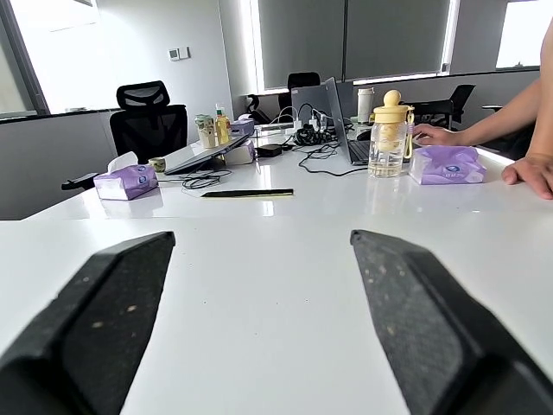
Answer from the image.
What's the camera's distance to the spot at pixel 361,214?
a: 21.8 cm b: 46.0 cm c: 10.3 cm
b
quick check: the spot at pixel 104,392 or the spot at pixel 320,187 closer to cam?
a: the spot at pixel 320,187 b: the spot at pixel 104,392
b
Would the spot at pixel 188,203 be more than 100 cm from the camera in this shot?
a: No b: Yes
a
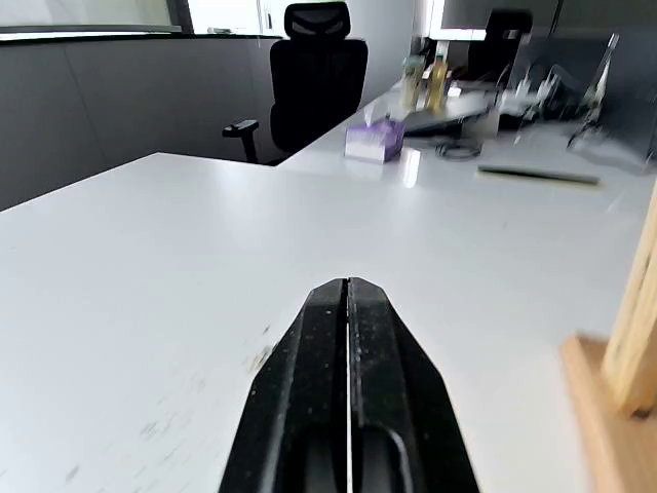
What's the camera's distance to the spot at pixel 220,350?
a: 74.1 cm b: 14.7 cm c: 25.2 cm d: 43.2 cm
c
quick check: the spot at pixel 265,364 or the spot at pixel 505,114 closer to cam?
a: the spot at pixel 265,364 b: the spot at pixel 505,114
a
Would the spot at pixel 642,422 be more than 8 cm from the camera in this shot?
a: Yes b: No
a
